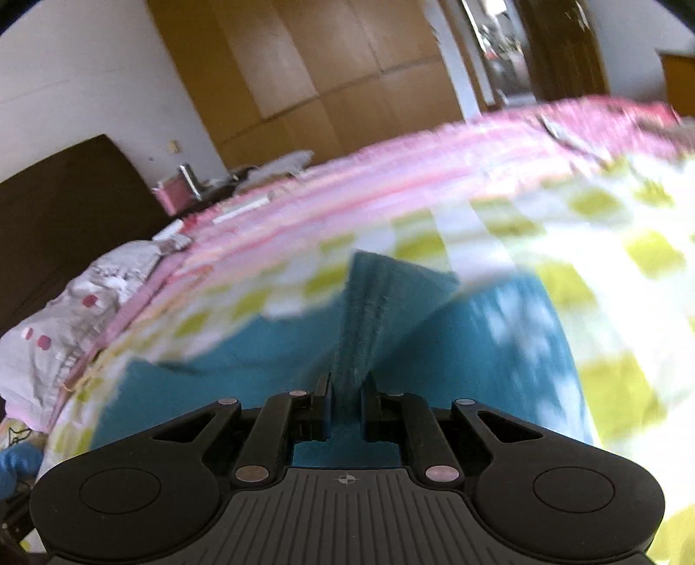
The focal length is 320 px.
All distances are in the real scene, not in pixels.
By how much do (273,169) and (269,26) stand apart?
1.198m

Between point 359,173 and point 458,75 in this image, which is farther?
point 458,75

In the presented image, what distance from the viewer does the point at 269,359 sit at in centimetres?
28.0

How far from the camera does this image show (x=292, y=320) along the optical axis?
319 mm

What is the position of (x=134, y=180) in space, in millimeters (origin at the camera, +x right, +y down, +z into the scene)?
(-977, -550, 1172)

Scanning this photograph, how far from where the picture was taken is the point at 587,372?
0.159 meters

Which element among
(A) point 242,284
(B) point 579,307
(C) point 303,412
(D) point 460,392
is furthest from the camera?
(A) point 242,284

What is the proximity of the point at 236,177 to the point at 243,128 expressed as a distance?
2.504 ft

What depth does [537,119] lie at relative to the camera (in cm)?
67.4

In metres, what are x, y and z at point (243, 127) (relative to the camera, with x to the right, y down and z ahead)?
(-0.724, -1.206, 1.945)

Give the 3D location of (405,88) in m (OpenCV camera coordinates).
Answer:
(0.361, -1.348, 1.723)

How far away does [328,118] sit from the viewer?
188.1 centimetres

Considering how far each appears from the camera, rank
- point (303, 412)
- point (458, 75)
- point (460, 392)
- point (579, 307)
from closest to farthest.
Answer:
point (303, 412) → point (460, 392) → point (579, 307) → point (458, 75)

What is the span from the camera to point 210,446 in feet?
0.210

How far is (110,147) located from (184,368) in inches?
56.09

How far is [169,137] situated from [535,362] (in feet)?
7.009

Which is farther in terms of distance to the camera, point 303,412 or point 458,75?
point 458,75

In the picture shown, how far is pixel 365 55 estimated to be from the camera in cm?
160.4

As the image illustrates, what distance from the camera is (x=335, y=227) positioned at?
51.8 cm

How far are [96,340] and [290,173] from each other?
3.210 ft

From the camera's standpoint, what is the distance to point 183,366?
0.313m

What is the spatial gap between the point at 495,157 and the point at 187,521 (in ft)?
2.148

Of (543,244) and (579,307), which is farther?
(543,244)
